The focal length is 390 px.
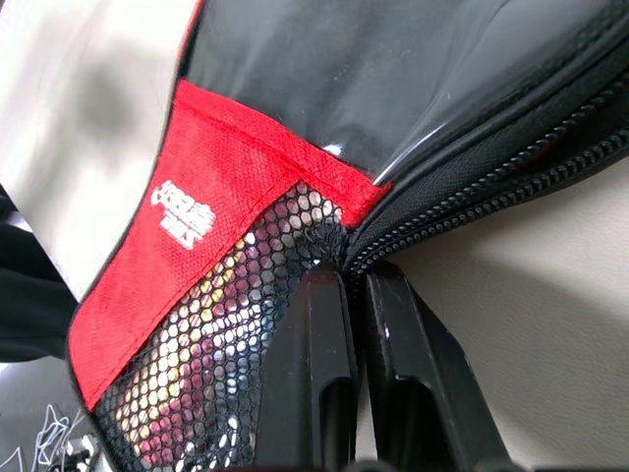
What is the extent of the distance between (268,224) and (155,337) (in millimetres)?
60

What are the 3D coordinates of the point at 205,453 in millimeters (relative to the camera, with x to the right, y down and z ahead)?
(-28, 59, 104)

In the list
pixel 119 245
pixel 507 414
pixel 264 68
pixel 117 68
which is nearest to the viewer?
pixel 507 414

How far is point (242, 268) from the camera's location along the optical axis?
110 mm

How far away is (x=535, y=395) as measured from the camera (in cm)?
8.6

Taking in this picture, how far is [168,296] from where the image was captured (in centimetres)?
12.9

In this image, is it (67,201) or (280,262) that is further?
(67,201)

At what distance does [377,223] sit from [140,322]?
0.098 meters

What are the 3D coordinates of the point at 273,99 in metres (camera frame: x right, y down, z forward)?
(-0.011, -0.042, 0.120)

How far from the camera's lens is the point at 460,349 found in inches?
2.61

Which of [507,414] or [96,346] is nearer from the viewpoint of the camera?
[507,414]

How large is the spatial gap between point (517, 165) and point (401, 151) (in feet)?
0.078

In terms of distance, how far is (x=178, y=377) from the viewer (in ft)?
0.389

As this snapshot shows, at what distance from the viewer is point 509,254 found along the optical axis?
9.2 cm

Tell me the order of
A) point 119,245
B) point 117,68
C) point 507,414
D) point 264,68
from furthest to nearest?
point 117,68, point 119,245, point 264,68, point 507,414

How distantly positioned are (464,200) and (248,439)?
0.080 metres

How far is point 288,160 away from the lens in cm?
10.6

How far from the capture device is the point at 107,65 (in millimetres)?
270

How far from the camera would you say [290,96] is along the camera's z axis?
4.57 inches

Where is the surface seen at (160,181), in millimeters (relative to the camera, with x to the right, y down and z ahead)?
(-54, -20, 139)

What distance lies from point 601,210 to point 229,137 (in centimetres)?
10.2
